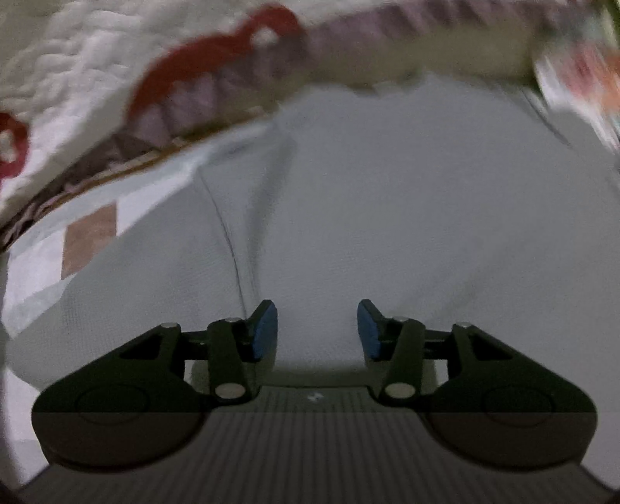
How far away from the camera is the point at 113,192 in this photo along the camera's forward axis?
238 mm

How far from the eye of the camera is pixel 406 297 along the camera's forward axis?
0.174 metres

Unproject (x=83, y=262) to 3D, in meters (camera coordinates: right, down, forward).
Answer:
(-0.201, 0.019, 0.196)

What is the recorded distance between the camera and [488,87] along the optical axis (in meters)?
0.360

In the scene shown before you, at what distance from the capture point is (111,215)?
0.223m

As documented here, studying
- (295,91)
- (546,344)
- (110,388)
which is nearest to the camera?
(110,388)

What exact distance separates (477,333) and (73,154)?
14.04 inches

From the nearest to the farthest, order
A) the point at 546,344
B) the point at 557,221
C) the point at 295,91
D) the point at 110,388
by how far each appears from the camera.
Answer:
1. the point at 110,388
2. the point at 546,344
3. the point at 557,221
4. the point at 295,91

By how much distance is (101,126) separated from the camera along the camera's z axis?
21.5cm

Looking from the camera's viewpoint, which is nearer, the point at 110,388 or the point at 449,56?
the point at 110,388

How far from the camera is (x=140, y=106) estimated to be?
222 millimetres

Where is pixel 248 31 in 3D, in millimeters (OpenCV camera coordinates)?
(-58, -191, 210)

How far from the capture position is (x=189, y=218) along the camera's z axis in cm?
21.1

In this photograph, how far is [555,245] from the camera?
0.195 m

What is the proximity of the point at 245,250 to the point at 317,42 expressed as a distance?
8.57 inches

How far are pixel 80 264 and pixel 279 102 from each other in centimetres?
25.9

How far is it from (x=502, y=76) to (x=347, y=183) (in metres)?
0.387

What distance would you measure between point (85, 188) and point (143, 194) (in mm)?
94

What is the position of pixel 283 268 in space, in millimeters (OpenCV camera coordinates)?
(-19, 18, 188)

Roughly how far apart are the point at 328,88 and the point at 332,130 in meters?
0.067

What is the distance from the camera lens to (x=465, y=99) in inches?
12.93

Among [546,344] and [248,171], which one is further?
[248,171]

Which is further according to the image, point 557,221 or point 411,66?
point 411,66
